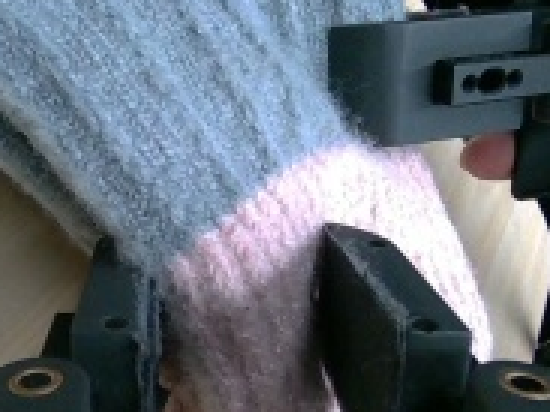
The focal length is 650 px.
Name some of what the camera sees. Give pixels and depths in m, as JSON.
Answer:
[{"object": "pink cuff", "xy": [253, 374], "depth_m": 0.090}]

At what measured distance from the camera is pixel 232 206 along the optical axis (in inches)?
3.66

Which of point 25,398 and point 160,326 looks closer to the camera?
point 25,398

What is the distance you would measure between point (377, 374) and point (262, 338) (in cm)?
1.9

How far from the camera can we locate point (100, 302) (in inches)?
3.02

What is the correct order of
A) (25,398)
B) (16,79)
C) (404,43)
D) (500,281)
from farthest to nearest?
1. (500,281)
2. (404,43)
3. (16,79)
4. (25,398)

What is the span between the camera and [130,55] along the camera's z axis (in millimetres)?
91

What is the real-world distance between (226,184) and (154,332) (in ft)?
0.079

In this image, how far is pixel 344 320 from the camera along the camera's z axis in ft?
0.295

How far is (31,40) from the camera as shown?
3.29 inches

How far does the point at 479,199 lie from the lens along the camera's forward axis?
0.969ft

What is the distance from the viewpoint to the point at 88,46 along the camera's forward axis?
88mm

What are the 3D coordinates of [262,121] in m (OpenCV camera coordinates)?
(-0.002, -0.013, 0.100)

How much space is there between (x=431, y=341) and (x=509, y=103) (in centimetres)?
8.1

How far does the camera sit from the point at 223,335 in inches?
3.49

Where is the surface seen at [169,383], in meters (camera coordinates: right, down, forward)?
(-0.015, 0.025, 0.090)

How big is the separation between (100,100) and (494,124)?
8.6 centimetres
